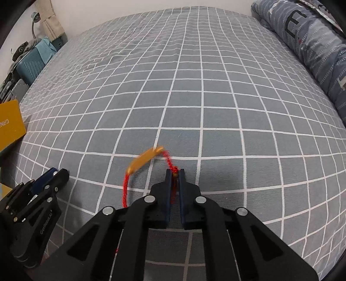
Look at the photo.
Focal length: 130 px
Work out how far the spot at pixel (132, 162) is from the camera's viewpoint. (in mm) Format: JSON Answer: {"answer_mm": 133}
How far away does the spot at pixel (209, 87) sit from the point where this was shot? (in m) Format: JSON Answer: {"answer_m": 0.198}
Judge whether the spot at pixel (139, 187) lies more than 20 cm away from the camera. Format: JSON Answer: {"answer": false}
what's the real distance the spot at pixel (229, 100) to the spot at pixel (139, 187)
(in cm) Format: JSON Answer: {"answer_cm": 16.5}
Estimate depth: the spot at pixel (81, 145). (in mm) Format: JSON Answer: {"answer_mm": 157}
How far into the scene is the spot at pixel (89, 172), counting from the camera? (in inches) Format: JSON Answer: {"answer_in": 5.3}
